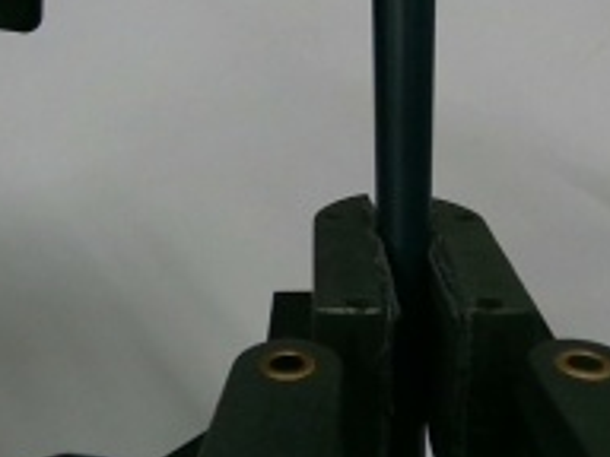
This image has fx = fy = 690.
I'd like the distance from the camera to the brush at (398,39). Measure in centimetres. Round it.
8 cm.
Could you check if the point at (522,322) is closer to the camera than 12 cm? (yes/no)
Yes.
I want the one farther from the camera, the point at (541,68) or the point at (30,236).
The point at (541,68).
Along the optical axis, what's the offset from the point at (14,325) to the point at (541,1)? Measure in centimetres. Round it.
12 cm.
Let me know whether the point at (220,325) is farther from the camera than 40 cm. (yes/no)
No.
How far is the point at (452,455) from where the picture was taken? Measure in centimetres. Round it.
8 cm.
